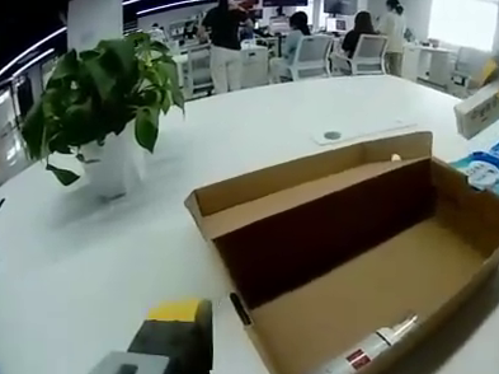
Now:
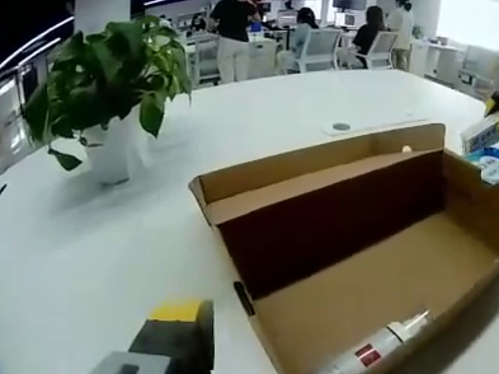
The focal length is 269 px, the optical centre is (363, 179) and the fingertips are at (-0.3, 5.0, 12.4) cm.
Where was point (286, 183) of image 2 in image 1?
[279, 195]
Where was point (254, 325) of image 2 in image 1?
[250, 333]
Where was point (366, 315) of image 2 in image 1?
[357, 321]
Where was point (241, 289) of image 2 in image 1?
[237, 300]
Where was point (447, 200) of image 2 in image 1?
[437, 207]
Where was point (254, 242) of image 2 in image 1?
[249, 254]
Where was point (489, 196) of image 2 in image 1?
[477, 202]
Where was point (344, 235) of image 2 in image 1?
[336, 244]
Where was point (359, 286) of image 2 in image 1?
[351, 293]
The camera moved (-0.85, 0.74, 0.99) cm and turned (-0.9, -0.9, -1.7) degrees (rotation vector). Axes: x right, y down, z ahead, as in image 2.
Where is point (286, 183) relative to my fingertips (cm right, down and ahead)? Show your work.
Match in image 1: (279, 195)
Lens distortion: small
Corrected for the turn = (279, 195) rotated by (0.9, 0.9, 1.7) degrees = (283, 188)
Disparity in y = 188 - 183 = 5 px, too small to triangulate
Estimated depth: about 36.5 cm
Right of the camera: about -10.9 cm
Down from the camera: about 0.5 cm
Offset = (right, down, depth) - fingertips = (-10.9, 0.5, 36.5) - (-0.3, 5.0, 12.4) = (-10.6, -4.5, 24.1) cm
Between the fingers? no
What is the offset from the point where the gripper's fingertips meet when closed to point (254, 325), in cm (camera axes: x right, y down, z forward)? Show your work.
Match in image 1: (250, 333)
Lens distortion: too large to triangulate
Estimated depth: about 13.3 cm
Right of the camera: about -6.5 cm
Down from the camera: about 8.6 cm
Offset = (right, down, depth) - fingertips = (-6.5, 8.6, 13.3) - (-0.3, 5.0, 12.4) = (-6.2, 3.6, 0.9) cm
Between the fingers? no
